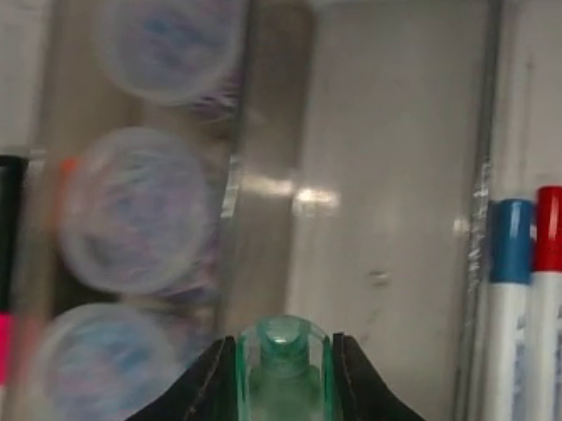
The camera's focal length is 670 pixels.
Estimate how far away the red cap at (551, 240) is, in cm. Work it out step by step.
Real size ≈ 3.0 cm
Opposite edges: (551, 272), (553, 186)
Size in pixels = √((553 − 551)² + (272 − 186)²) = 86 px
Depth = focal length × real size / size in pixels = 670 × 3.0 / 86 = 23.4 cm
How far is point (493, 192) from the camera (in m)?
0.246
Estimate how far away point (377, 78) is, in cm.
26.5
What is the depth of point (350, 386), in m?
0.110
